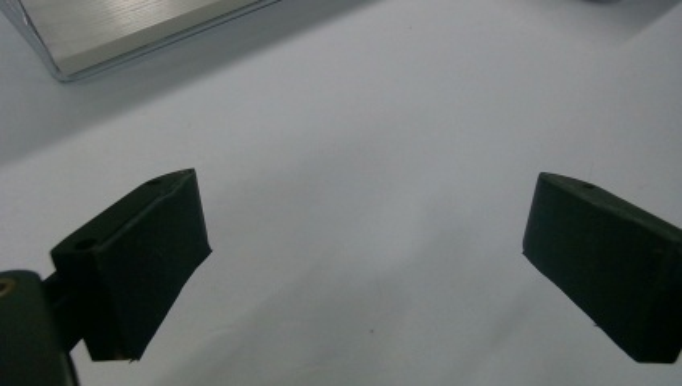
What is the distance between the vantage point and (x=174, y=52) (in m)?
0.219

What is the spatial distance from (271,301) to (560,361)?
0.341 feet

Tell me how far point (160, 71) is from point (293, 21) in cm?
9.3

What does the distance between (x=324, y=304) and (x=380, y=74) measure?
139 millimetres

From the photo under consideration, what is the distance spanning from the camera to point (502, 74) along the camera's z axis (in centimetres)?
20.7

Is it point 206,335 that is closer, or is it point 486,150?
point 206,335

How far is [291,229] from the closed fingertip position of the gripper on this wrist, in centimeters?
4.9

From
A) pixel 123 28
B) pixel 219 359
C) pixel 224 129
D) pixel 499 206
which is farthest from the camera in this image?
pixel 123 28

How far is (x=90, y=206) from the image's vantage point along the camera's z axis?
0.154 meters

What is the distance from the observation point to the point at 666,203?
0.156 m

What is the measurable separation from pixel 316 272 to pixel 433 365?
53mm

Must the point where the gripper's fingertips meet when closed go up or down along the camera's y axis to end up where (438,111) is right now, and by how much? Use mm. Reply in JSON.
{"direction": "up", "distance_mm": 46}

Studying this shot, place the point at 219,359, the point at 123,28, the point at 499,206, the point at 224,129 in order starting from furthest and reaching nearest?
the point at 123,28, the point at 224,129, the point at 499,206, the point at 219,359

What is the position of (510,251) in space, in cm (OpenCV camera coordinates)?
(6.9, 2.4, 14.2)

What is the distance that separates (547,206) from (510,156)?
0.090 m

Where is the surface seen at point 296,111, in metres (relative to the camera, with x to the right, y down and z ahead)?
(-0.024, -0.044, 0.189)

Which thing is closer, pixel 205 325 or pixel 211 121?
pixel 205 325

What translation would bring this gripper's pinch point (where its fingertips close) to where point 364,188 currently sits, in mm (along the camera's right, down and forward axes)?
(1, -4, 48)

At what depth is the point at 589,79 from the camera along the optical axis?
0.205m

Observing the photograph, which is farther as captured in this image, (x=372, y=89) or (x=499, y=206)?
(x=372, y=89)

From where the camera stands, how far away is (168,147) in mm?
174

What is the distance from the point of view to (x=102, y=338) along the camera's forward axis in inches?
2.48

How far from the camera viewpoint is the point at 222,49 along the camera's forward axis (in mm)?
221

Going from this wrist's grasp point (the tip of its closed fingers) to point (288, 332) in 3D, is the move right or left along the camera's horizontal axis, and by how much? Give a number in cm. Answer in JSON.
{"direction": "left", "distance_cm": 2.9}

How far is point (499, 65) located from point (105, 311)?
228 mm

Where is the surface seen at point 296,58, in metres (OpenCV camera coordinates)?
(-0.027, -0.083, 0.215)

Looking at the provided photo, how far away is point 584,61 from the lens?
215mm
